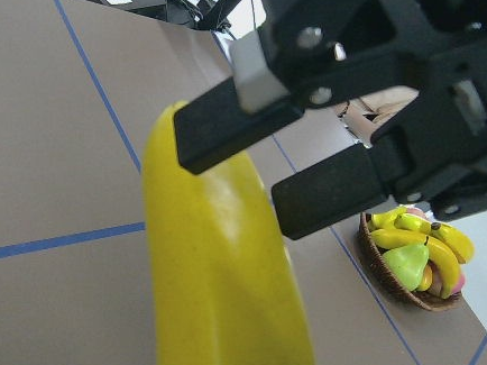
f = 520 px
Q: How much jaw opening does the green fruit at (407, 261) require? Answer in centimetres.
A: Maybe 8.1 centimetres.
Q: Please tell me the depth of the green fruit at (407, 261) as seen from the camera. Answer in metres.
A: 0.937 metres, roughly.
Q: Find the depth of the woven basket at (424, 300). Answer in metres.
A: Approximately 0.989 metres.
